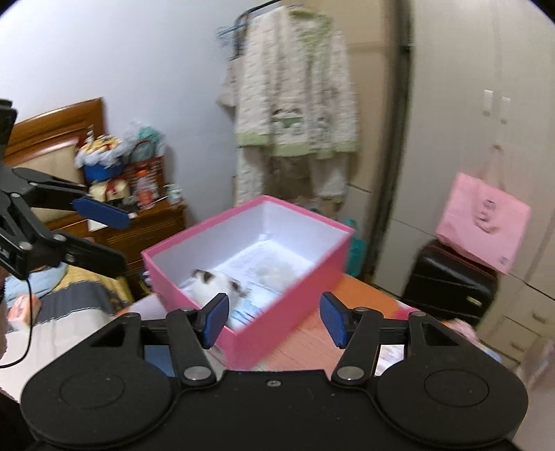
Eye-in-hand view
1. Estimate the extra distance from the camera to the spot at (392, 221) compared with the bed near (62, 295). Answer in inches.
14.8 inches farther.
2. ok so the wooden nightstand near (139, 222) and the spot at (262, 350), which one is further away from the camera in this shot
The more distant is the wooden nightstand near (139, 222).
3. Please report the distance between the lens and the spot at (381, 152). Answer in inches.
It's roughly 40.6 inches from the lens.
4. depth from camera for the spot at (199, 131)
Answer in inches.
About 51.6 inches.
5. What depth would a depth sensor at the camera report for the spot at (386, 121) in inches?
Looks like 37.4 inches.
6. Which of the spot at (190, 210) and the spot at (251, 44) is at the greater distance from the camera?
I'd go with the spot at (190, 210).
